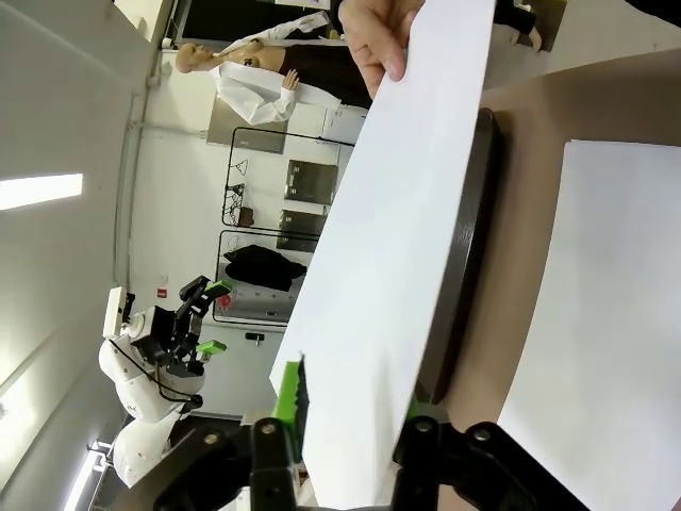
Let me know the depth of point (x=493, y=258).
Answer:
40.6 cm
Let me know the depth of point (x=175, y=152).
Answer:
382.3 cm
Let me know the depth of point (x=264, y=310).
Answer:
459.3 cm
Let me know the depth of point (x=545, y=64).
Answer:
145.4 cm
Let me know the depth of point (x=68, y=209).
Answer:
255.2 cm
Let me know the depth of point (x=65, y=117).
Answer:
216.8 cm
